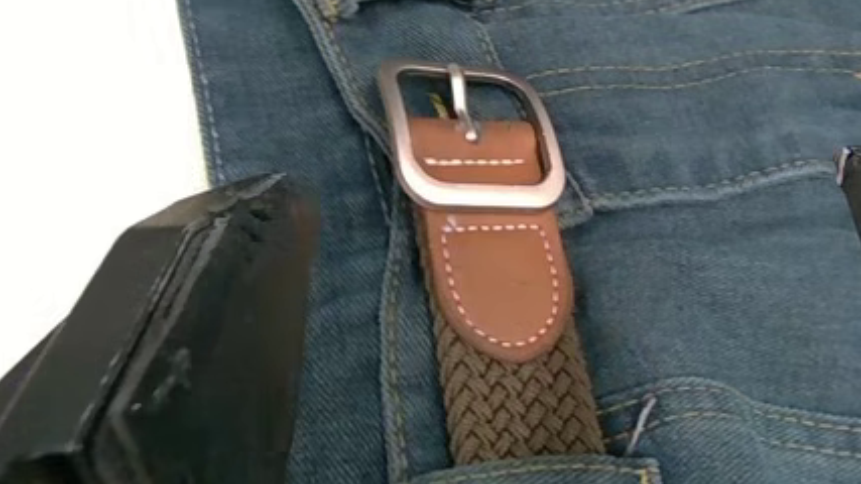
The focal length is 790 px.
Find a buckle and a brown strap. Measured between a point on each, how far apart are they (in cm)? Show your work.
Buckle: at (430, 192), depth ≈ 14.5 cm
Brown strap: at (517, 384), depth ≈ 13.3 cm
Offset in the image plane ≈ 3.5 cm
Depth offset = 14.5 - 13.3 = 1.2 cm
Straight-line distance = sqrt(offset in the image plane^2 + depth offset^2) = sqrt(3.5^2 + 1.2^2) = 3.7 cm
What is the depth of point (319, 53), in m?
0.17
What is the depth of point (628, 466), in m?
0.13
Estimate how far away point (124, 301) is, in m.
0.06
